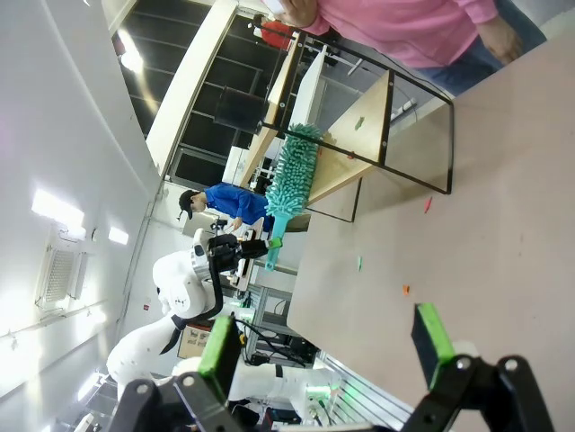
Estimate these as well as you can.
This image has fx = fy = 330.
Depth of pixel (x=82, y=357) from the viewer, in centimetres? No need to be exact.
385 cm
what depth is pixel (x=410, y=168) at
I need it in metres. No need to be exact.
0.69 m
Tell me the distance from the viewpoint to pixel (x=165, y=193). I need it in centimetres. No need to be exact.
539 cm
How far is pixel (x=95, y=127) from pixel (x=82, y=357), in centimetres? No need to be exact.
326 cm
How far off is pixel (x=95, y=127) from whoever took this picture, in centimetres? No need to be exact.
263 cm
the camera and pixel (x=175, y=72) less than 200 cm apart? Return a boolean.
False
